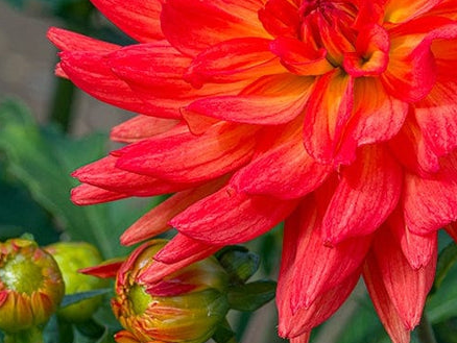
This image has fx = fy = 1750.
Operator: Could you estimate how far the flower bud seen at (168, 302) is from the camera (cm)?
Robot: roughly 38.5 cm
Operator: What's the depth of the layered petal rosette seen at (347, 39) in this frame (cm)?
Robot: roughly 39.2 cm
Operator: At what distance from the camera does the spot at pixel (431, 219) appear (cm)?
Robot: roughly 36.4 cm
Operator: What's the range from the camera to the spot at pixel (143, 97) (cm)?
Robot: roughly 38.1 cm
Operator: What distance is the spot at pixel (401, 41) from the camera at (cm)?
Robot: roughly 38.9 cm
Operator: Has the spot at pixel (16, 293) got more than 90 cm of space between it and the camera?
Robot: no
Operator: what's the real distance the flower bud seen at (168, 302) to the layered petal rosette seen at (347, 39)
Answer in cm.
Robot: roughly 7.1 cm
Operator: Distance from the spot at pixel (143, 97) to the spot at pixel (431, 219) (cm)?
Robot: roughly 6.9 cm
